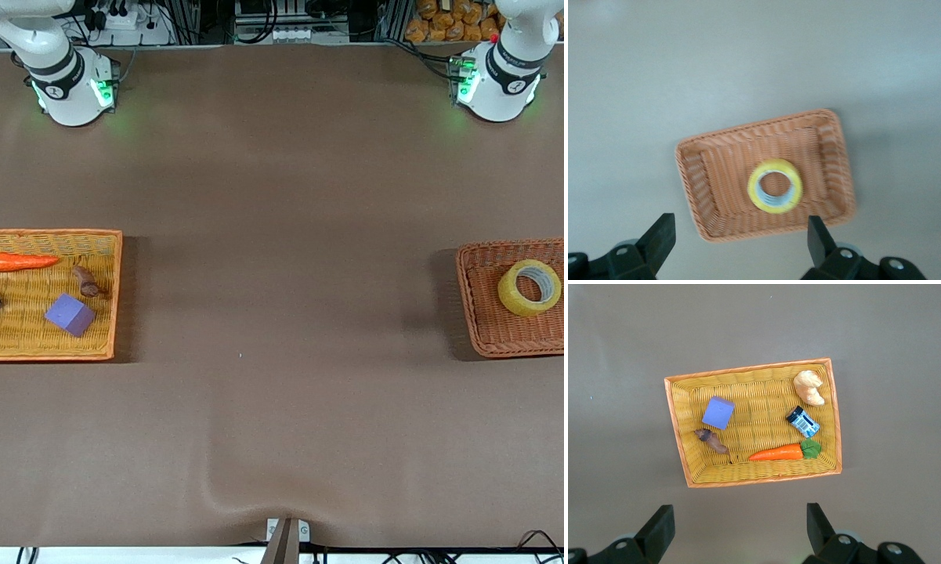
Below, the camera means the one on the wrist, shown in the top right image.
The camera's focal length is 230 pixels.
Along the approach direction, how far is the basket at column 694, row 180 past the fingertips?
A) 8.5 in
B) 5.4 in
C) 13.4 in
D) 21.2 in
C
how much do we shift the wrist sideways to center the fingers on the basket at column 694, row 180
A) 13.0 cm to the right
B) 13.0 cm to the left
B
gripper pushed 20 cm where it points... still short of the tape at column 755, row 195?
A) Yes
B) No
A
